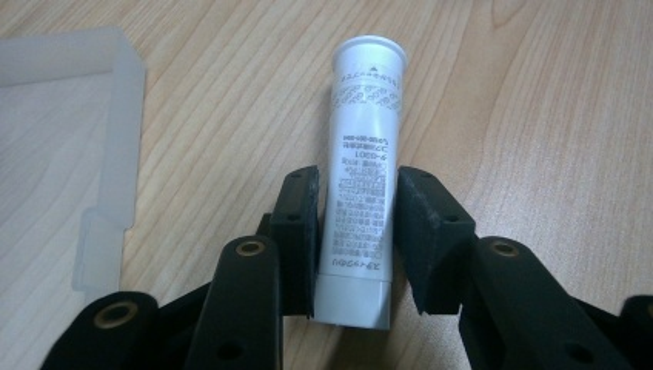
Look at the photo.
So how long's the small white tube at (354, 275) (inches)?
That's around 3.0 inches.
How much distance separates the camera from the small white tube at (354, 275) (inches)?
Roughly 3.1 inches from the viewpoint.
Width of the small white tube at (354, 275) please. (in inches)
That'd be about 0.6 inches.
